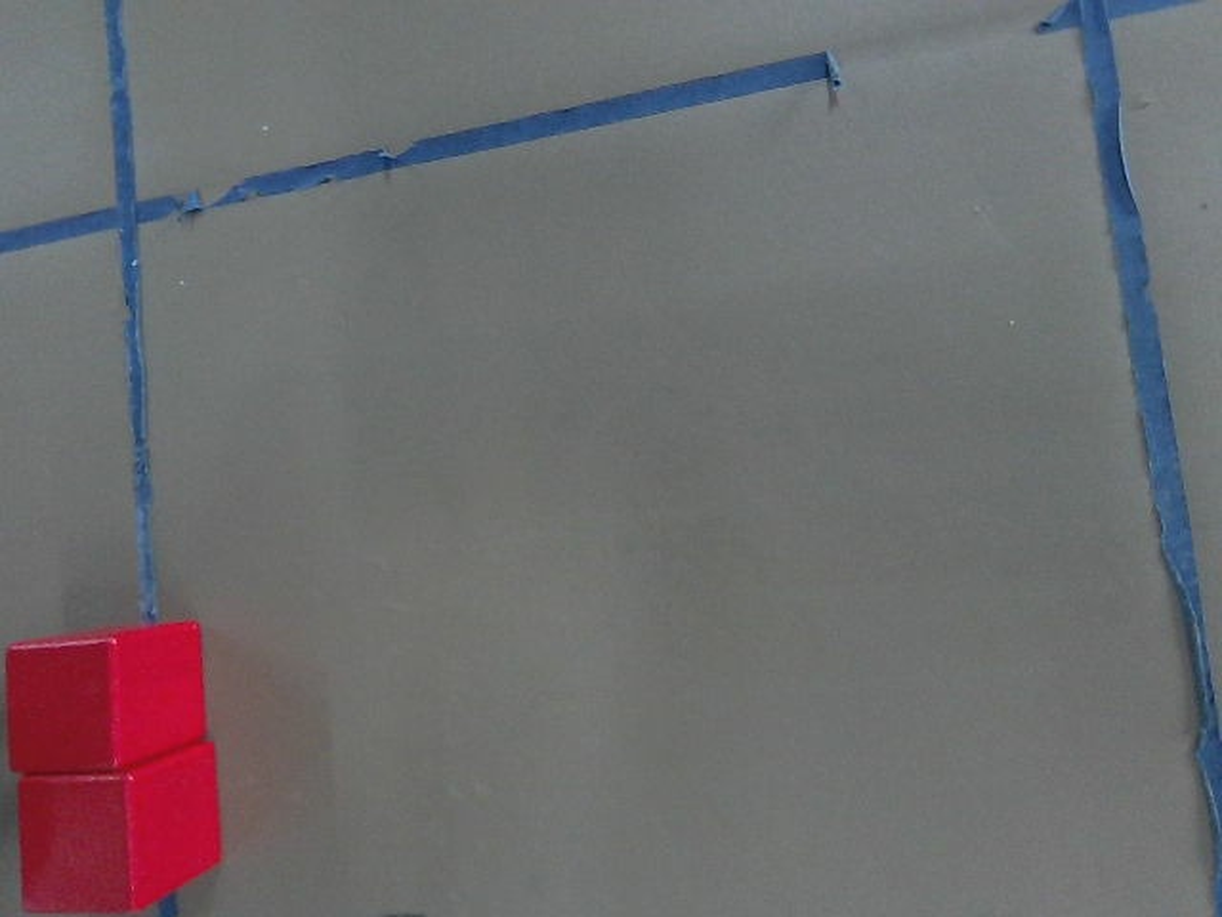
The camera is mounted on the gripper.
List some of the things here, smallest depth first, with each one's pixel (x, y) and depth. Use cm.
1. blue tape: [1102, 75], 30.9 cm
2. red block: [113, 841], 31.9 cm
3. red block: [102, 700], 32.4 cm
4. blue tape: [814, 67], 33.2 cm
5. blue tape: [126, 209], 39.5 cm

